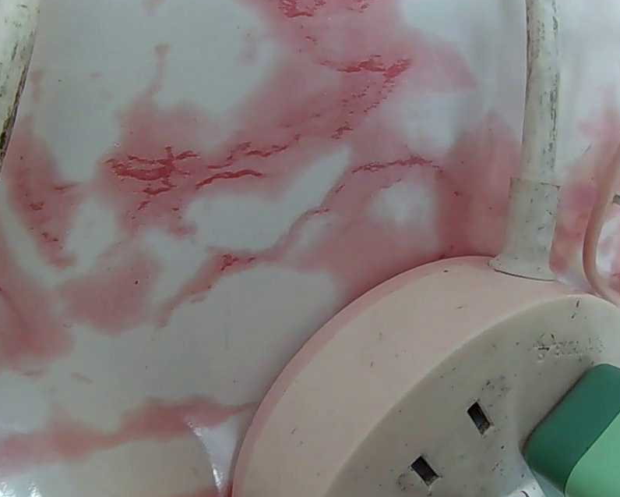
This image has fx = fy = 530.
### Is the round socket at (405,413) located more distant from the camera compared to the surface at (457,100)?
no

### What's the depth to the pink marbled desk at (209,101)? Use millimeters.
81mm

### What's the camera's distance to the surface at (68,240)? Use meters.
0.077m

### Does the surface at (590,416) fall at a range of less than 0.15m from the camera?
yes

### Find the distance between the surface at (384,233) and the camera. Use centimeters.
9.9cm

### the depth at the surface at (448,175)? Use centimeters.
10.3cm

